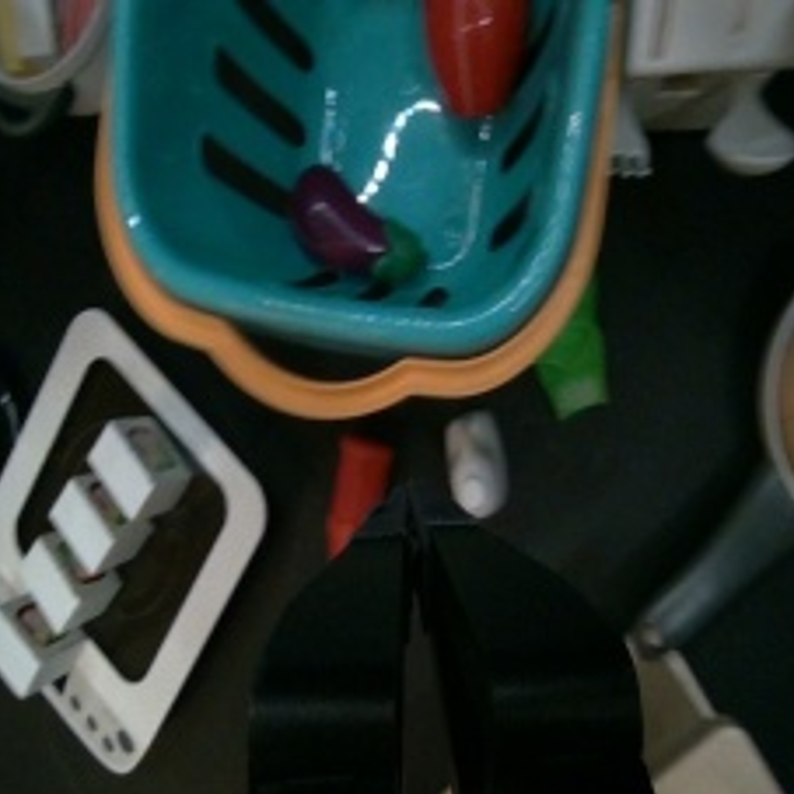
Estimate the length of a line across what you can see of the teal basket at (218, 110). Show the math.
Actual span: about 17.2 cm
Edge pixels: (117, 180), (585, 180)
Span in pixels = 585 - 117 = 468 px
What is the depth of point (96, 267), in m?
0.35
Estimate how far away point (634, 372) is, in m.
0.29
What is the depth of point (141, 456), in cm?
27.3
